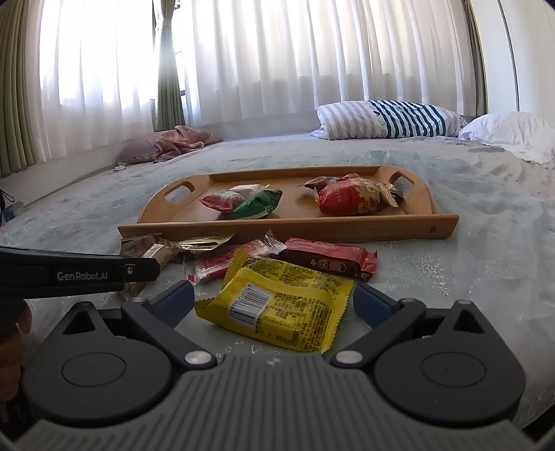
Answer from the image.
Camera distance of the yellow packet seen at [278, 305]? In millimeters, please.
144 mm
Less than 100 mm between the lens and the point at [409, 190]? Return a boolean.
False
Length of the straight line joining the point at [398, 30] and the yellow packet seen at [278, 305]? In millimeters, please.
1997 mm
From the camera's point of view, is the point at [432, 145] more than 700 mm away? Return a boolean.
True
